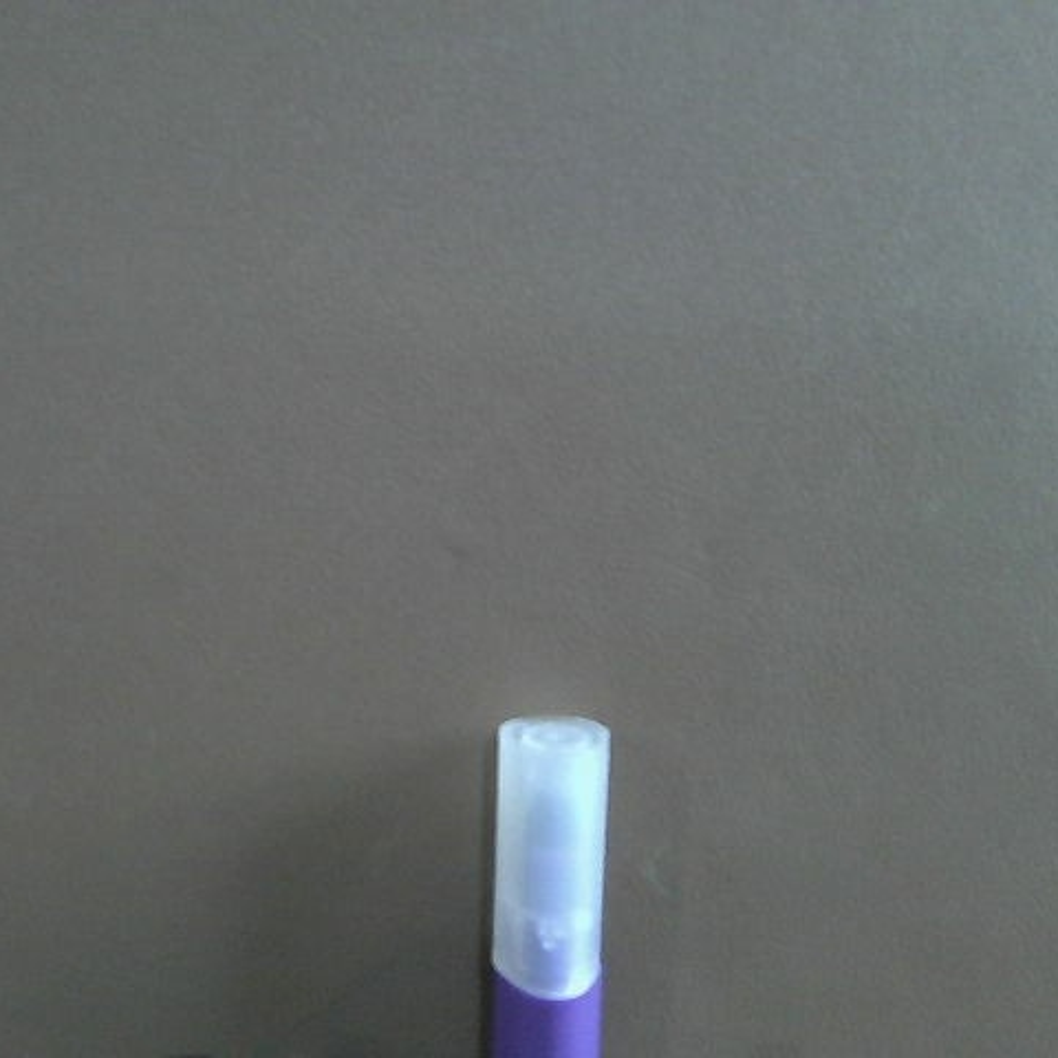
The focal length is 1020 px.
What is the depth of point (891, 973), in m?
0.157
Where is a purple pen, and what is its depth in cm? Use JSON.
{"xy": [554, 759], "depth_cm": 14.0}
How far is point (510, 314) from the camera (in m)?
0.143
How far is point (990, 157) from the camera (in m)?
0.142
